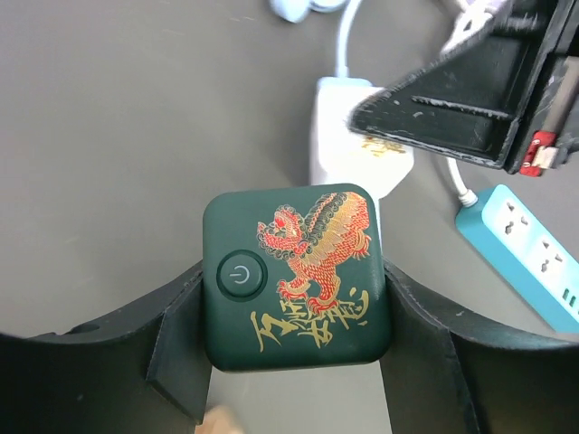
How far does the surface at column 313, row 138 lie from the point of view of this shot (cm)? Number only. 21.9
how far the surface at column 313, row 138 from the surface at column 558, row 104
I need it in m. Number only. 0.123
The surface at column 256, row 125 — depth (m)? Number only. 0.284
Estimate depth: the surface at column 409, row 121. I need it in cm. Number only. 18.7
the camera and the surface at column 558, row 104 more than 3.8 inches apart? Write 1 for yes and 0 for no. 1
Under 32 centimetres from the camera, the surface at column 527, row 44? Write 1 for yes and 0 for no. 1
